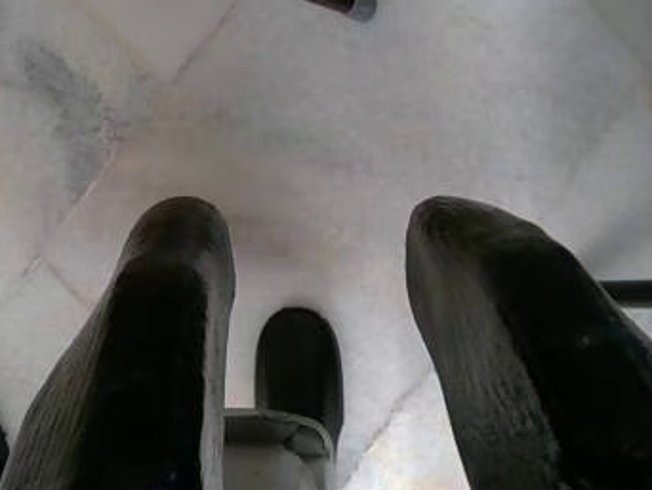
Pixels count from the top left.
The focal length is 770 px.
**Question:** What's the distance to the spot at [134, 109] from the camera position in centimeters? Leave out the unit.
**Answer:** 66.7

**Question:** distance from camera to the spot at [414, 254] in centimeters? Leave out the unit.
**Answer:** 10.3

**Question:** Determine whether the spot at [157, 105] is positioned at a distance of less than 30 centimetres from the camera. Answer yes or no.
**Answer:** No.

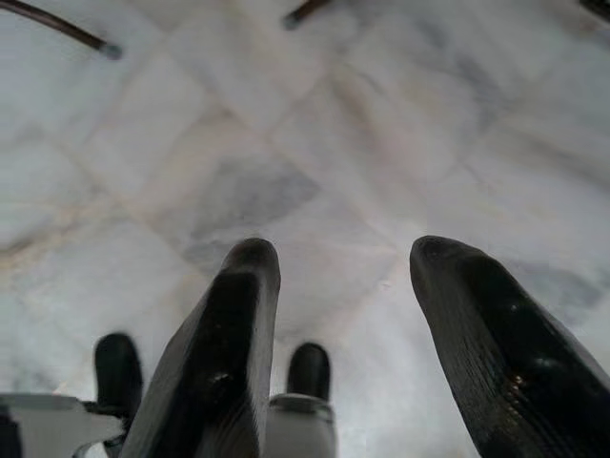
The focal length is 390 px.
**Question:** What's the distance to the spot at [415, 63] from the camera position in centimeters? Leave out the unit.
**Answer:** 76.7

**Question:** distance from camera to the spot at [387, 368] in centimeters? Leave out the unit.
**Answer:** 63.3

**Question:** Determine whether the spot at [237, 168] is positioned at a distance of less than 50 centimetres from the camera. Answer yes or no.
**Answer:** No.

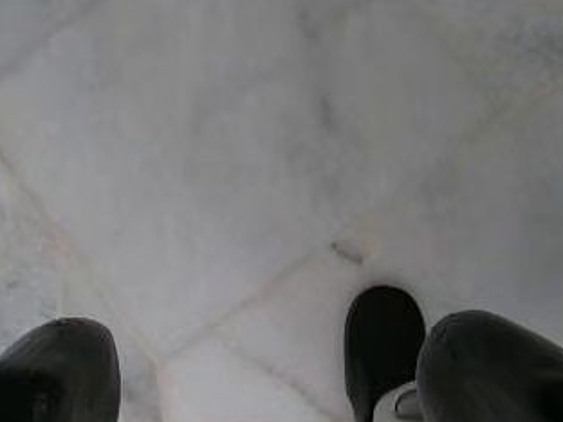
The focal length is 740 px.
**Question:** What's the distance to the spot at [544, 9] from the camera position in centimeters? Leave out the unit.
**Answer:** 69.8

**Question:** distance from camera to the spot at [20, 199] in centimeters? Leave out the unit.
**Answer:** 68.7

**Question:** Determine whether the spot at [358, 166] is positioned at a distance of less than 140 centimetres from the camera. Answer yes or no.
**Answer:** Yes.

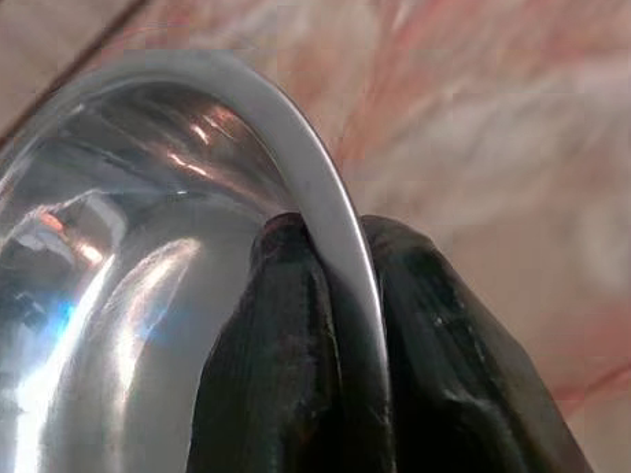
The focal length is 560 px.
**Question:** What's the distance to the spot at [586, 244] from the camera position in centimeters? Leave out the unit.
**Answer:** 15.9

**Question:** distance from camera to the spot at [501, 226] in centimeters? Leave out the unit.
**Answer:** 18.0

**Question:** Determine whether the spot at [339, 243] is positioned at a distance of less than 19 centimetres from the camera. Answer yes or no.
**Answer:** Yes.

